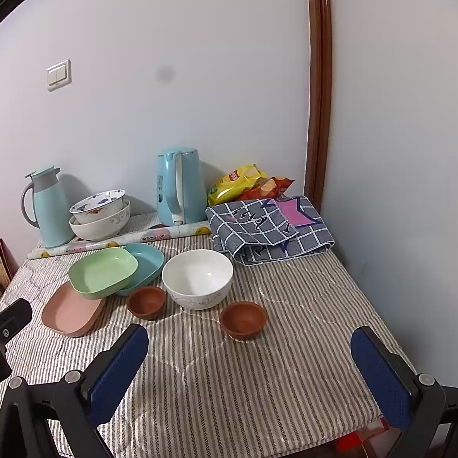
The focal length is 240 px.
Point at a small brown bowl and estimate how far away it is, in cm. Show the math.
Location: (244, 319)
Endpoints: (219, 320), (267, 320)
Size in the image = 267 - 219 = 48 px
Physical size ≈ 7.3 cm
Depth = focal length * physical size / size in the image = 240 * 7.3 / 48 = 36.5 cm
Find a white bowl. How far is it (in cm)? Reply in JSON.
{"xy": [198, 278], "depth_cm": 43.9}
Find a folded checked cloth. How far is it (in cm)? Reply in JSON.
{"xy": [268, 227], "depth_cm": 55.6}
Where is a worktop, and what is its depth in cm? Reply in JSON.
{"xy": [245, 401], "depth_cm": 27.5}
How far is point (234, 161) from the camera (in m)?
0.709
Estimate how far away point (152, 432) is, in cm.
22.7
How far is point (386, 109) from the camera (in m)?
0.392
